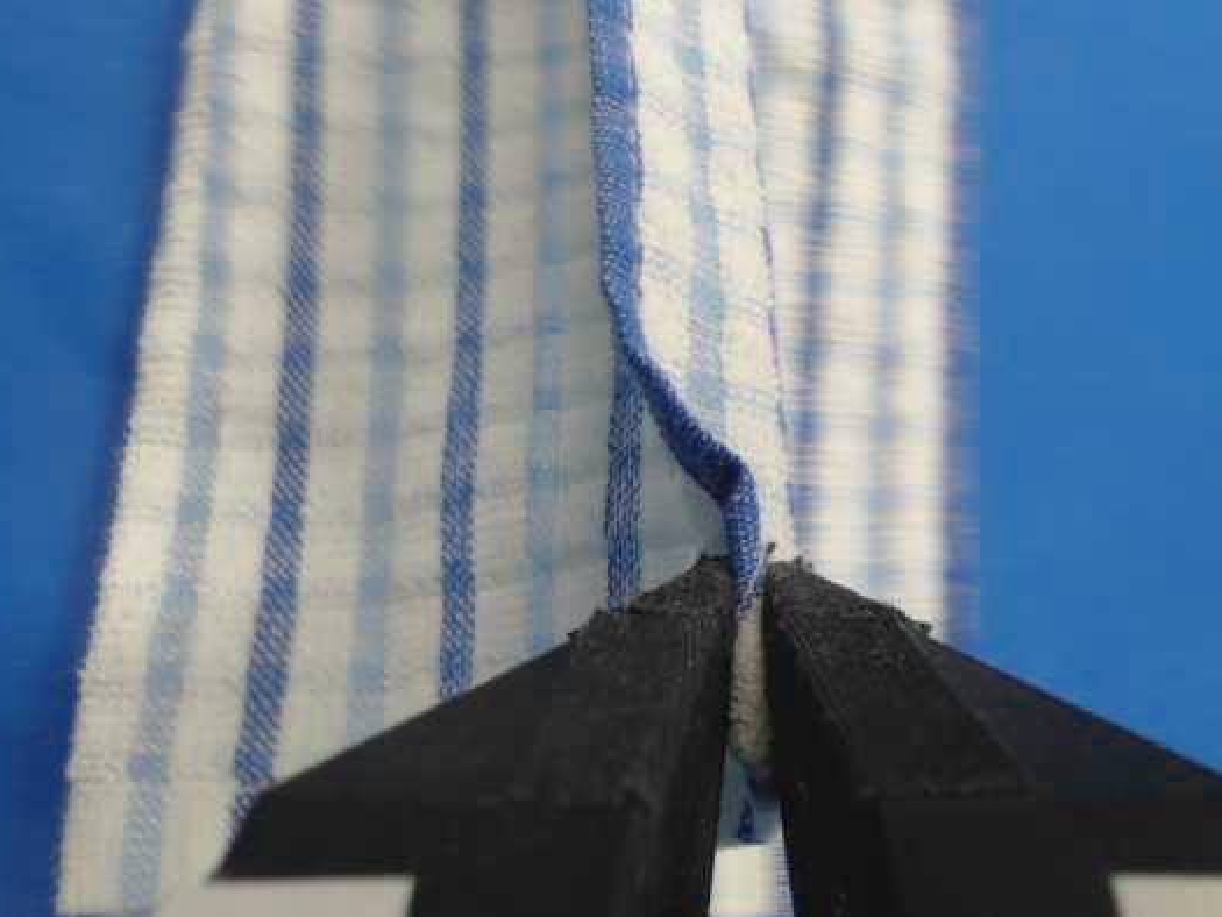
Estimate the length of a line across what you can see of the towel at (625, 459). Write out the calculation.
Real size ≈ 14.1 cm
Edge pixels: (122, 459), (969, 459)
Size in the image = 969 − 122 = 847 px
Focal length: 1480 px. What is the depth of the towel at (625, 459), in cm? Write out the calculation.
Distance from the camera = focal length × real size / size in the image = 1480 × 14.1 / 847 = 24.6 cm
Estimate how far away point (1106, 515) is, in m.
0.269
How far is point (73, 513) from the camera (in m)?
0.223
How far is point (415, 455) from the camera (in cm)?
23.4
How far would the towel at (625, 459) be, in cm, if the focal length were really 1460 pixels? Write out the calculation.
Distance from the camera = focal length × real size / size in the image = 1460 × 14.1 / 847 = 24.3 cm
